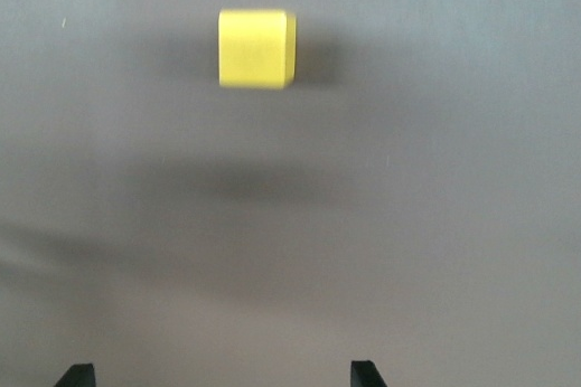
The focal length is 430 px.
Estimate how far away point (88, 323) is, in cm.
52.4
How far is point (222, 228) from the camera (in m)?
0.43
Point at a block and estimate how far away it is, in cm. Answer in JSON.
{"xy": [254, 48], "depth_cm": 31.3}
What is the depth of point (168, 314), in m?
0.49
